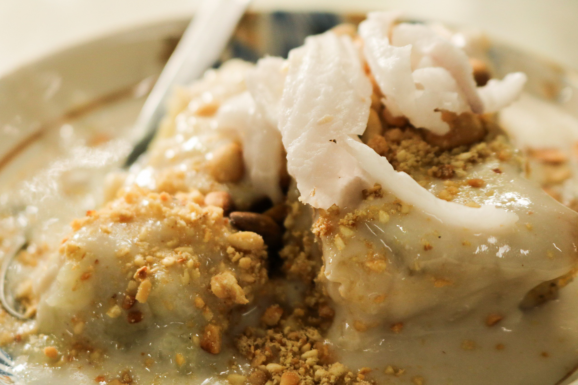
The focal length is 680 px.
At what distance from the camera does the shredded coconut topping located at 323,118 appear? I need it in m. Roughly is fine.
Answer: Relative to the camera, the shredded coconut topping located at 323,118 sits at a depth of 0.13 m.
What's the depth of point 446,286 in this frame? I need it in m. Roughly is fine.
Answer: Point 446,286 is at a depth of 0.13 m.
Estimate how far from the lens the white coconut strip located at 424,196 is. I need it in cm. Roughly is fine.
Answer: In this image, the depth of the white coconut strip located at 424,196 is roughly 12 cm.
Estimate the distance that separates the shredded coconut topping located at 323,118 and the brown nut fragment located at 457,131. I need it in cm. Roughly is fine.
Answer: The estimated distance from the brown nut fragment located at 457,131 to the shredded coconut topping located at 323,118 is 3 cm.
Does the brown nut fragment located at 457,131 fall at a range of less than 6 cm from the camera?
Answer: No
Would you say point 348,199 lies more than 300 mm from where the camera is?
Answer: No
